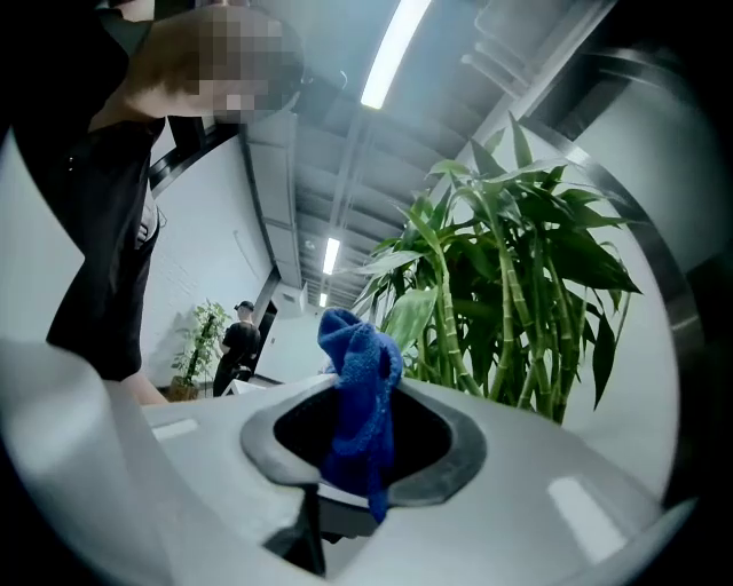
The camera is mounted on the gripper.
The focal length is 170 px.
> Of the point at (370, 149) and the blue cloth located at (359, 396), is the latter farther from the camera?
No.
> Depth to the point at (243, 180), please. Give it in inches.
Approximately 81.1 in.
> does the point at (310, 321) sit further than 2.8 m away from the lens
Yes.
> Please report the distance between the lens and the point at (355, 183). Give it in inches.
The point at (355, 183) sits about 81.6 in away.
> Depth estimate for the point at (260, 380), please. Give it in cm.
That's 503.2 cm.
